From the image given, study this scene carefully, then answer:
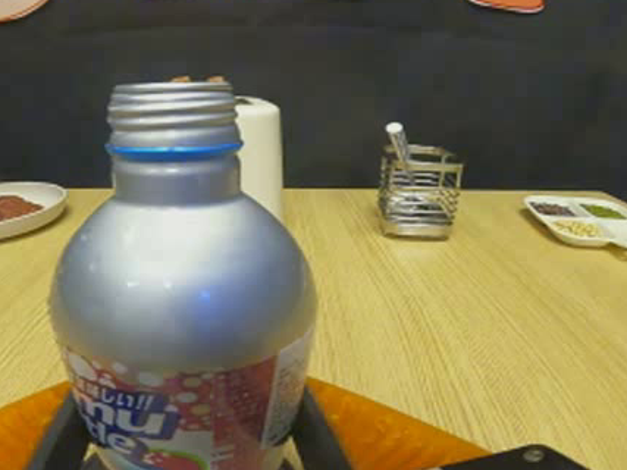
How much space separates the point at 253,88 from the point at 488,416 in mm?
708

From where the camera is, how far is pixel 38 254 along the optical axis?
464 millimetres

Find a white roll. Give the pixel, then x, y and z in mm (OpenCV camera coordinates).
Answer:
[263,152], at (-54, -107, 527)

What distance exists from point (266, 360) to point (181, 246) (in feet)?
0.120

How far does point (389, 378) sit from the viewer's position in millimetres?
299

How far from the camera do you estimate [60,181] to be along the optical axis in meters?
0.837

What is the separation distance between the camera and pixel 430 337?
351 millimetres

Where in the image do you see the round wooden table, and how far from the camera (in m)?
(545,350), 0.328 m

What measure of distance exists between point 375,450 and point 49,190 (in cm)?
68.7

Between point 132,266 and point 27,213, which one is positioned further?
point 27,213

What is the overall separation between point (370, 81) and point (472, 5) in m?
0.270

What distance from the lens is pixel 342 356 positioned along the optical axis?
0.323 meters

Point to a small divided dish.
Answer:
(593, 219)

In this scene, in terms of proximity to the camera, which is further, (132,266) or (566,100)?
(566,100)

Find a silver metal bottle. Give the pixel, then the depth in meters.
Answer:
[181, 320], 0.094 meters

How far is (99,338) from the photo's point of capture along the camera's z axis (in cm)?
9.4

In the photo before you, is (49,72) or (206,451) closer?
(206,451)

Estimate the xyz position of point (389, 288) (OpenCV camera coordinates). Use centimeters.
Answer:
(7.2, 5.6, 43.0)

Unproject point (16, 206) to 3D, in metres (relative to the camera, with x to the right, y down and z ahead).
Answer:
(-0.407, -0.043, 0.562)

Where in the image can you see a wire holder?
(420, 191)

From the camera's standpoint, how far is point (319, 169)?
0.847 meters

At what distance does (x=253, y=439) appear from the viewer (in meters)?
0.119

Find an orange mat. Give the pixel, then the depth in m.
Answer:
(398, 438), 0.116 m
